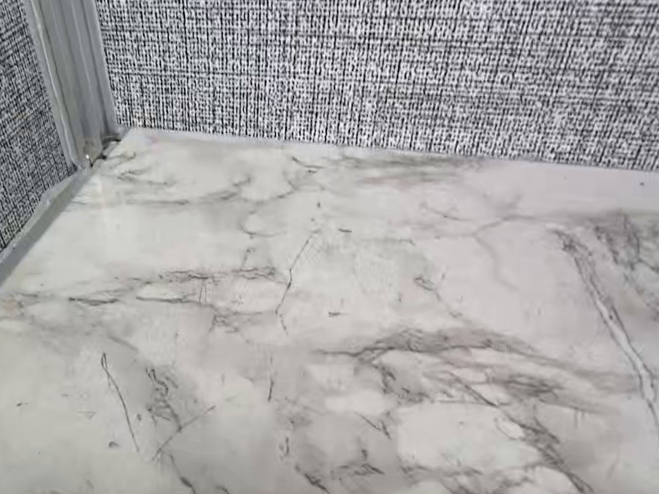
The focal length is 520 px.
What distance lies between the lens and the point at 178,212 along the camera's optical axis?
0.35 metres

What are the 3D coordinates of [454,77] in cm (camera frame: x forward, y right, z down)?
(45.1, 9.1, -12.2)

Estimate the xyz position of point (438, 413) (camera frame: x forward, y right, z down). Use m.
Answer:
(0.249, 0.048, 0.073)

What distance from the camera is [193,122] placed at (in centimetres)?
47.7

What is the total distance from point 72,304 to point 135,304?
38mm

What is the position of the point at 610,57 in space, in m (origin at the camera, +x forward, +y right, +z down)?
(0.438, 0.194, -0.124)

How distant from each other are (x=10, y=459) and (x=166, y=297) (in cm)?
11.6

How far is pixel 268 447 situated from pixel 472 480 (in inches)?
3.36

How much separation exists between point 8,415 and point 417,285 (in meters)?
0.23

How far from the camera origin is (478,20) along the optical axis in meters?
0.43

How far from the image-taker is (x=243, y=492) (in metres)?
0.21

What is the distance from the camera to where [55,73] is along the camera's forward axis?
429mm

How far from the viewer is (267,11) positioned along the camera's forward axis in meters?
0.43

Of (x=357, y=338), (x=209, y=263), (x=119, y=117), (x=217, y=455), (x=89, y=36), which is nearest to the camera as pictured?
(x=217, y=455)

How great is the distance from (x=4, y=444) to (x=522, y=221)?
1.079 feet

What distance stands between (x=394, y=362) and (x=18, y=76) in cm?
36.2

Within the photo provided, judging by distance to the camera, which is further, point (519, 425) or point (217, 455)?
point (519, 425)

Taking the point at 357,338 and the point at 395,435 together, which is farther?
the point at 357,338

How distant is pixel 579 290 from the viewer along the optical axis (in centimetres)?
32.4

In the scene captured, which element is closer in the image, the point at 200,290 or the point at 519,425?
the point at 519,425

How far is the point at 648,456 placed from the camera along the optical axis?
0.25 m

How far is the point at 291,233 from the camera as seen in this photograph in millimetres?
344

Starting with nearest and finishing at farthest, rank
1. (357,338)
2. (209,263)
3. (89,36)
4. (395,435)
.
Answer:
(395,435) < (357,338) < (209,263) < (89,36)
